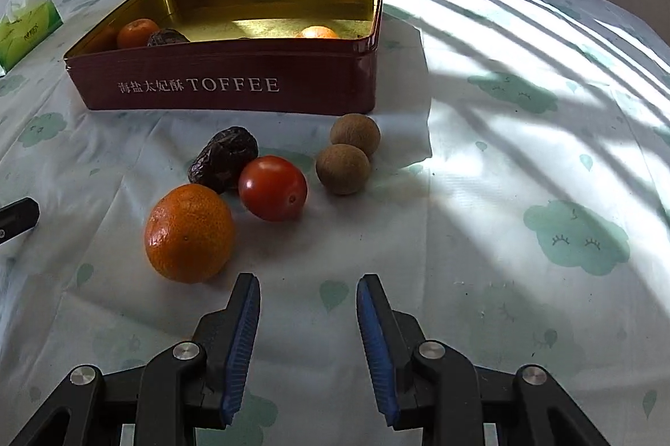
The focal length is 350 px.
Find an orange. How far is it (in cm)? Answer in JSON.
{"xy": [190, 233], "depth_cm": 12.7}
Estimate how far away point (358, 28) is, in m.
0.278
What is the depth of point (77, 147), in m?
0.217
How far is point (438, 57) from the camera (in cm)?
24.5
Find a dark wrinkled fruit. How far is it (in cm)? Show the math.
Location: (218, 165)
Opposite edges: (205, 146), (241, 171)
Span in the image = √((241 - 205)² + (171 - 146)²) = 44 px
Actual span ≈ 2.1 cm
Depth = focal length × actual span / span in the image = 350 × 2.1 / 44 = 16.7 cm
